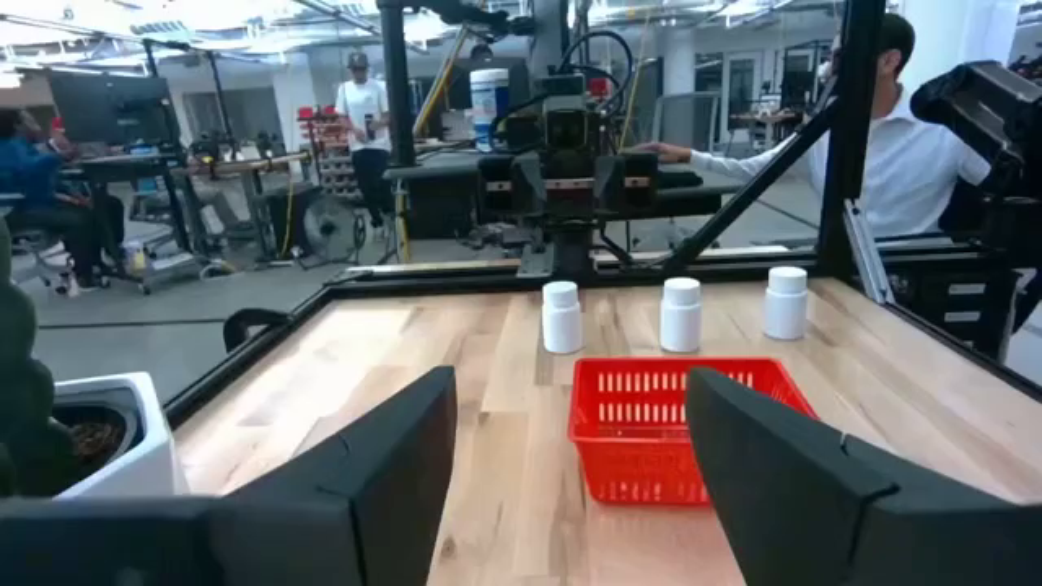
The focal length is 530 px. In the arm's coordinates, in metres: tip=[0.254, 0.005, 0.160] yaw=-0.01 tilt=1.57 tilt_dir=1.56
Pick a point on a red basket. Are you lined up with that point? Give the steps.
Red basket: pixel (627, 420)
Going straight down, the gripper lands: below the image
Error right in the image ≈ 0.065 m
Error up in the image ≈ 0.304 m
Image right, in the arm's axes = (cos(yaw), sin(yaw)) = (cos(-0.01), sin(-0.01)) = (1.000, -0.010)
Image up, in the arm's axes = (-sin(yaw), cos(yaw)) = (0.010, 1.000)
Move = error right × image right + error up × image up = 0.065 × (1.000, -0.010) + 0.304 × (0.010, 1.000) = (0.068, 0.303) m
Goal = tip + move = (0.254, 0.005) + (0.068, 0.303) = (0.322, 0.308) m
Length of the move = √(0.068² + 0.303²) = 0.311 m
Lined up (within 0.02 m)? 0.311 ≥ 0.02, so no
